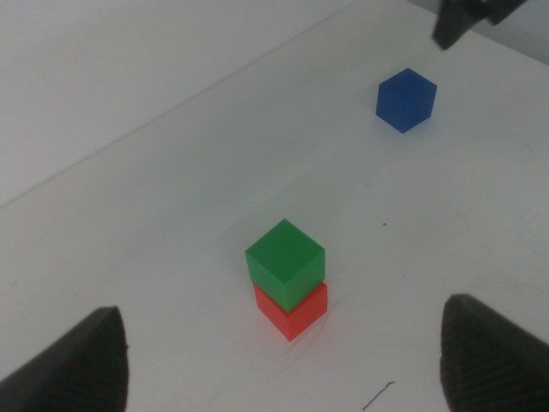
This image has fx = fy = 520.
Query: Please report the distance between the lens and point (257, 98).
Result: approximately 77.6 cm
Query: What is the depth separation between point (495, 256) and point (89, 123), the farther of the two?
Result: approximately 11.4 cm
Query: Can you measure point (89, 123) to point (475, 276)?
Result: approximately 49.9 cm
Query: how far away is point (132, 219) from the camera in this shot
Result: approximately 64.0 cm
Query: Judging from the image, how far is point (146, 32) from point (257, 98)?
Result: approximately 19.1 cm
